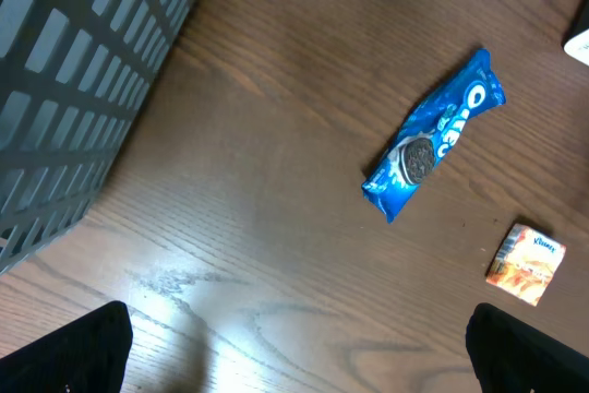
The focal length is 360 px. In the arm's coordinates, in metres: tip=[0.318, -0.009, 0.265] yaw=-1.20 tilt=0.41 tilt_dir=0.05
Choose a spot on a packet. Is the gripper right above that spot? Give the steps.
Packet: pixel (470, 94)
Spot straight below the gripper: (259, 212)
Offset right in the image ≈ 0.199 m
Offset up in the image ≈ 0.118 m
Image right, in the arm's axes = (cos(yaw), sin(yaw)) = (cos(-1.20), sin(-1.20)) = (0.362, -0.932)
Image up, in the arm's axes = (-sin(yaw), cos(yaw)) = (0.932, 0.362)
Move = offset right · image right + offset up · image up = 0.199 · (0.362, -0.932) + 0.118 · (0.932, 0.362) = (0.182, -0.143) m
Target = tip + move = (0.318, -0.009) + (0.182, -0.143) = (0.500, -0.152) m
Length of the move = √(0.182² + (-0.143)²) = 0.231 m
Lined up (within 0.02 m)? 0.231 ≥ 0.02, so no
